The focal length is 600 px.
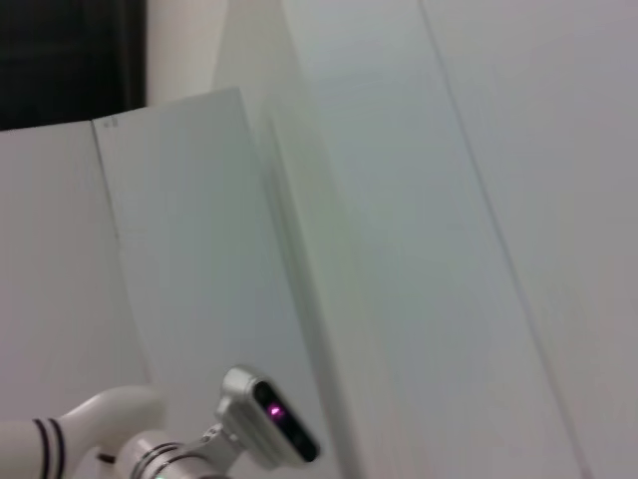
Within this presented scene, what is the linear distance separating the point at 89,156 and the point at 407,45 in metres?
0.969

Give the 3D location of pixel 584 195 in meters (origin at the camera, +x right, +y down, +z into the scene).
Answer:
(0.216, -0.039, 0.509)

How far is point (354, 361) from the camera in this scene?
1.108 meters

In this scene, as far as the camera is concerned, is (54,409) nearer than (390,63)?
No

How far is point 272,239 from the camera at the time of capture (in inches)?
54.51

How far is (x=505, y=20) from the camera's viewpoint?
560 millimetres

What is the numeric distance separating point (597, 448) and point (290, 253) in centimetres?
89.4

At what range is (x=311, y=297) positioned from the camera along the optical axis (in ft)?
4.232

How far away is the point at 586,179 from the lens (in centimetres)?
50.5

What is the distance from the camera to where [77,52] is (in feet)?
12.606

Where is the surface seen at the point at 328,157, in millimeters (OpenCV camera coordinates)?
(4, -141, 1009)

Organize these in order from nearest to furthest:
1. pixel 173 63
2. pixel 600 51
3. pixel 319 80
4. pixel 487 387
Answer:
pixel 600 51
pixel 487 387
pixel 319 80
pixel 173 63

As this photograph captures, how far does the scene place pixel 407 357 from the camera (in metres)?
0.864

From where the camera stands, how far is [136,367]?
1.336 metres

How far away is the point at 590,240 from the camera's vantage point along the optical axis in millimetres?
512

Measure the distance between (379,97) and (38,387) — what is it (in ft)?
3.267

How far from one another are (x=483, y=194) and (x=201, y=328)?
0.875 meters

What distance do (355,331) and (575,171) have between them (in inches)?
24.42

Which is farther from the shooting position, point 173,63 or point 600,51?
point 173,63

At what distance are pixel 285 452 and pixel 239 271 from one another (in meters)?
0.938

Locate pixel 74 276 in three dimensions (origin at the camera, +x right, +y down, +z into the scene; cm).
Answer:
(-56.5, 7.9, 136.5)

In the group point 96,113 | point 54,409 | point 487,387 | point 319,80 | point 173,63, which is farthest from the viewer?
point 96,113

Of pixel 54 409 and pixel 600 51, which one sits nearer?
pixel 600 51
